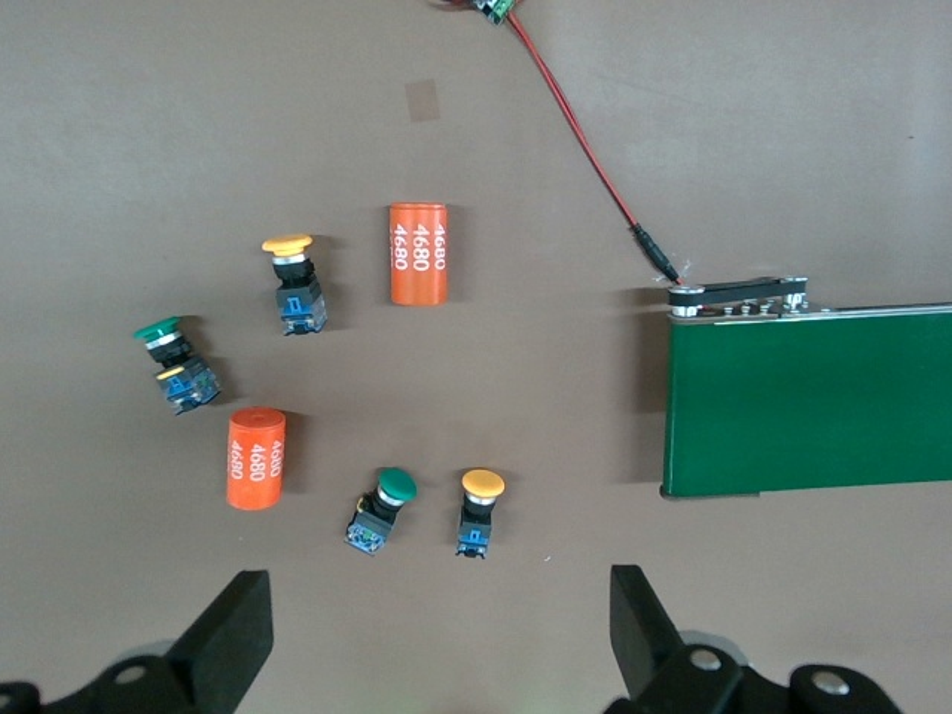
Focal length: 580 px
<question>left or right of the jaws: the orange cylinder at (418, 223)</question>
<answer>Left</answer>
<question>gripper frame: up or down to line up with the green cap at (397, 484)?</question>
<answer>Down</answer>
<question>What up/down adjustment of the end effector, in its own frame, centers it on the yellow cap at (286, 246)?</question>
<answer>0.128 meters up</answer>
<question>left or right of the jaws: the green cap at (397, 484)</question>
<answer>Left</answer>
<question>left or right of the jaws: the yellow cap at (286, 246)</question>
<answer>Left</answer>
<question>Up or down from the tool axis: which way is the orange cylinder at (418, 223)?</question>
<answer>Up</answer>
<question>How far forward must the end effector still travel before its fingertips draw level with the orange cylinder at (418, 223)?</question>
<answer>0.290 meters</answer>
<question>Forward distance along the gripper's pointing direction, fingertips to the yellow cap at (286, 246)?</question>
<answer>0.293 meters</answer>
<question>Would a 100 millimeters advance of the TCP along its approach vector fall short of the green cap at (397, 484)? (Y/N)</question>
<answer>Y</answer>
